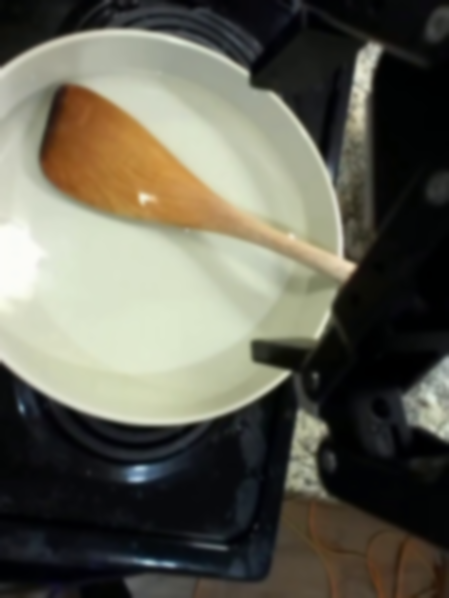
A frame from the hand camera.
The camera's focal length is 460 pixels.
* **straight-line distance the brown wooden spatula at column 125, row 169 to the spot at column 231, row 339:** 15.9 centimeters
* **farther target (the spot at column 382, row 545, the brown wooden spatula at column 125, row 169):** The spot at column 382, row 545
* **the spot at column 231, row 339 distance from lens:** 37.7 centimeters
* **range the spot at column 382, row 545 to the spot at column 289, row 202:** 146.9 centimeters
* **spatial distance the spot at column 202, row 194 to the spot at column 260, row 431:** 20.7 centimeters
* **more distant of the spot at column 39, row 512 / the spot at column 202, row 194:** The spot at column 202, row 194
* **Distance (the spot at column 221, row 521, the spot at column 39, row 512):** 13.9 centimeters
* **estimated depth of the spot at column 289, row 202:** 41.2 centimeters
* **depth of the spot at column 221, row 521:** 36.8 centimeters
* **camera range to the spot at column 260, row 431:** 39.5 centimeters
